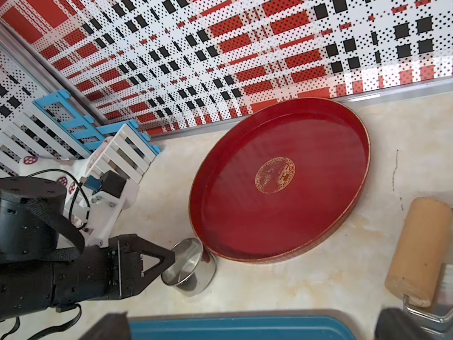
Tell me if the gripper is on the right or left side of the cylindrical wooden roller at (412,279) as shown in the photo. left
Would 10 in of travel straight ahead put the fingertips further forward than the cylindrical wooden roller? yep
